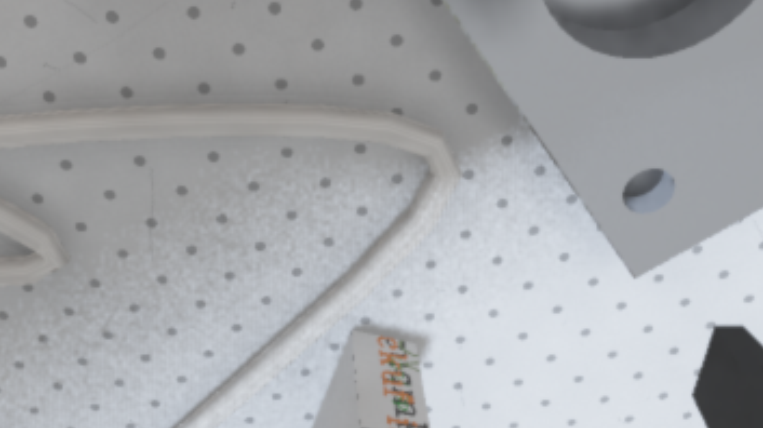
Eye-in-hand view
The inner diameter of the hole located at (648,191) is 10 mm.
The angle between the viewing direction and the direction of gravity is 32°.
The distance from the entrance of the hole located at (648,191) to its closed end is 6 mm.
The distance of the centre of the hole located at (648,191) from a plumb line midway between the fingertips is 64 mm.
